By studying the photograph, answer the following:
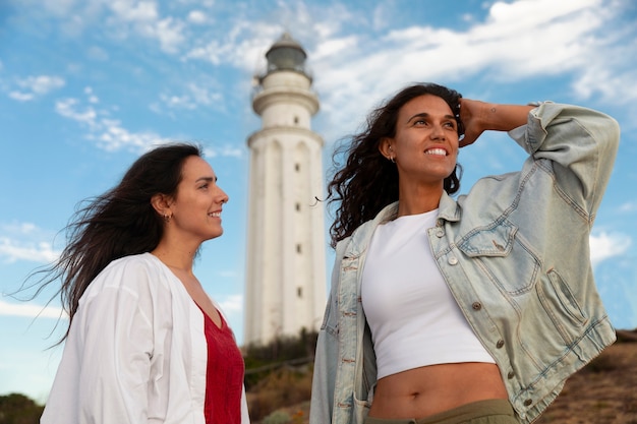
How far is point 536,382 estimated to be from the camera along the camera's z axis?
2695 mm

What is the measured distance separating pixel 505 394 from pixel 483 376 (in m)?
0.13

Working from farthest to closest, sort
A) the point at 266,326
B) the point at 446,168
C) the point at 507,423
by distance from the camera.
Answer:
the point at 266,326, the point at 446,168, the point at 507,423

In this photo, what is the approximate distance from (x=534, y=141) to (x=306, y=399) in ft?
27.8

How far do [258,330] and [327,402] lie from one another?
79.2 ft

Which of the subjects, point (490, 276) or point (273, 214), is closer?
point (490, 276)

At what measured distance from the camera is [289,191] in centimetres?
2819

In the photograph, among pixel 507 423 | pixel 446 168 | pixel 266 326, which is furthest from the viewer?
pixel 266 326

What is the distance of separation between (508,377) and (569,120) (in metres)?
1.14

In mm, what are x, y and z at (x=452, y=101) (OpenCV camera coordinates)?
(714, -592, 3412)

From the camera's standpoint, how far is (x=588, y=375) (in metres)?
8.52

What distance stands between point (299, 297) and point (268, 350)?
11.5ft

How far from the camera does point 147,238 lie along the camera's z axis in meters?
3.38

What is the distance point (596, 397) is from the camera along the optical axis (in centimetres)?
725

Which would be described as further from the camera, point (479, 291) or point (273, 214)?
point (273, 214)

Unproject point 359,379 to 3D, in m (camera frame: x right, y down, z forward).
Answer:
(0.20, 0.80, 3.04)

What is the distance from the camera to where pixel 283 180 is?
1117 inches

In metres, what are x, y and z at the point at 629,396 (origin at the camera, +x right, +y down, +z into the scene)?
(3.35, 1.98, 6.88)

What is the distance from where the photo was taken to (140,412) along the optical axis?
251cm

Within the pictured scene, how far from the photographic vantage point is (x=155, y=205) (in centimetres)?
337

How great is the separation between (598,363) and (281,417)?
4350mm

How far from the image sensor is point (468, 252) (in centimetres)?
286

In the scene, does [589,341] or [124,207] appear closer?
[589,341]
